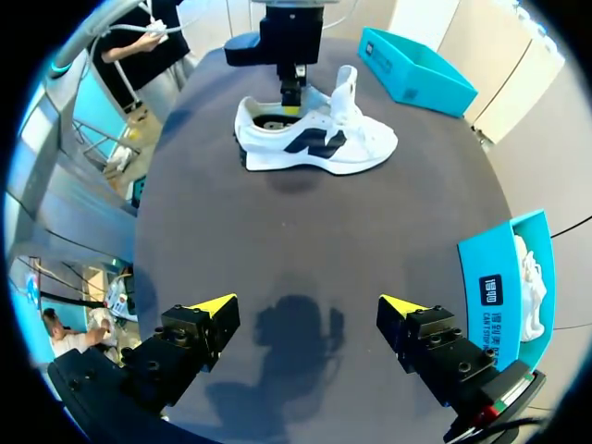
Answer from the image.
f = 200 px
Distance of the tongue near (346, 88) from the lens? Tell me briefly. About 19.5cm.
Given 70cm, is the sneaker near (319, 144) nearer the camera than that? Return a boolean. True
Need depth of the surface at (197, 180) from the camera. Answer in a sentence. I'd say 32.1cm.
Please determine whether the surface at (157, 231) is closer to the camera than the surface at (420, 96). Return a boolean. True
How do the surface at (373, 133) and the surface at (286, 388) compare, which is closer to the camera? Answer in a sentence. The surface at (286, 388) is closer to the camera.
